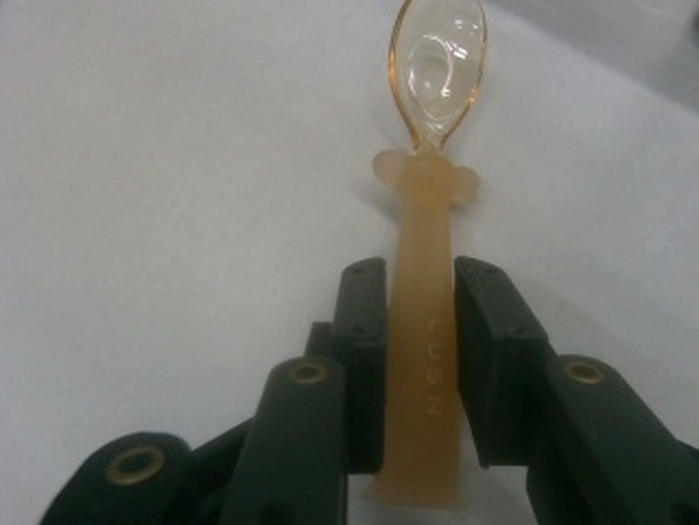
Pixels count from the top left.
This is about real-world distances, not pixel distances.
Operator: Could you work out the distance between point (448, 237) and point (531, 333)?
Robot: 1.2in
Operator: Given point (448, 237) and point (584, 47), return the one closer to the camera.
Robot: point (448, 237)
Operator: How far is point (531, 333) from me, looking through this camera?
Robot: 2.7in
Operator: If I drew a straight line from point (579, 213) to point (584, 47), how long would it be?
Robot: 2.2in
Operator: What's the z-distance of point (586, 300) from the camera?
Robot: 4.4in
